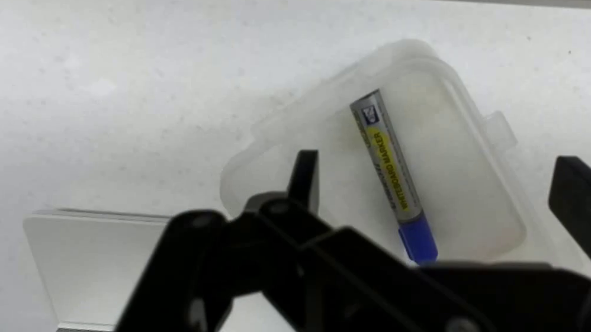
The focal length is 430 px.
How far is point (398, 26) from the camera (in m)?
0.24
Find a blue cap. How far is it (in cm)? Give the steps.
Location: (420, 239)
Edges: (405, 246), (431, 235)
Size in the image = √((431 - 405)² + (246 - 235)²) = 28 px
True size ≈ 1.8 cm
Depth = focal length × true size / size in the image = 430 × 1.8 / 28 = 27.6 cm
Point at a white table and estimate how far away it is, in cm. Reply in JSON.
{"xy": [124, 84], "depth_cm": 26.5}
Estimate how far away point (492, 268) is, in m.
0.10
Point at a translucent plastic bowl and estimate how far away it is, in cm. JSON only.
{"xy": [466, 184], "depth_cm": 27.6}
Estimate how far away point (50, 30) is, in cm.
25.5
